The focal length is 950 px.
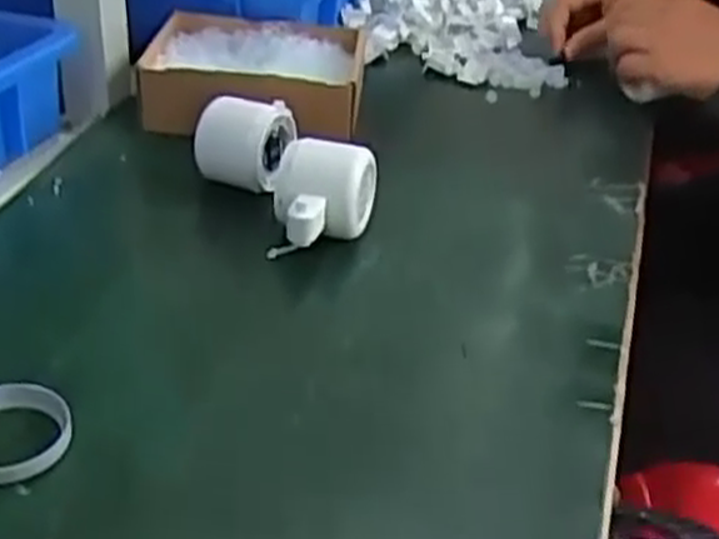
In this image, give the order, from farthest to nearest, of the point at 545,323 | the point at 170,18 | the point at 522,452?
the point at 170,18
the point at 545,323
the point at 522,452

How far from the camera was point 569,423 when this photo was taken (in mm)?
477

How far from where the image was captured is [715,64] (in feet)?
2.501

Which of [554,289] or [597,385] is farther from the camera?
[554,289]

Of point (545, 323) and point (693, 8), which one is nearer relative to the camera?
point (545, 323)

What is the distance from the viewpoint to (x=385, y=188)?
656 mm

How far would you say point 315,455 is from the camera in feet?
1.514

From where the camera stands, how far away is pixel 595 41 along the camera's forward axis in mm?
936

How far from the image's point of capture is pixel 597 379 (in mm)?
500

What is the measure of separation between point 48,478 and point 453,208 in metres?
0.346

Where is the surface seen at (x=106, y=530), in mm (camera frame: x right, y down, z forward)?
(-109, 113, 401)

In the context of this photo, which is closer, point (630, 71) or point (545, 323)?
point (545, 323)

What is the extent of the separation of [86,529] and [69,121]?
436mm

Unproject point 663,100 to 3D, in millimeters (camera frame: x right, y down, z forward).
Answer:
(262, -146, 837)

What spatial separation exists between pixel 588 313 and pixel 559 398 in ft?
0.268

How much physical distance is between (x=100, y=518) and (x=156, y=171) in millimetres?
374

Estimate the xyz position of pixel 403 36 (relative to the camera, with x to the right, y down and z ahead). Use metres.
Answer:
(0.043, -0.230, 0.950)

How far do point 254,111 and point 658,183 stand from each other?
316mm

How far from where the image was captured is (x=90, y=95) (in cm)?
76.0

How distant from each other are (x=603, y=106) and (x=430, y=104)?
0.165m

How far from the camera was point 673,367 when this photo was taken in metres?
0.842

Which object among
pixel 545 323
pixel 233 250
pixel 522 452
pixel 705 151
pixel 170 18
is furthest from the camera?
pixel 170 18

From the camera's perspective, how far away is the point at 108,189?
697 millimetres
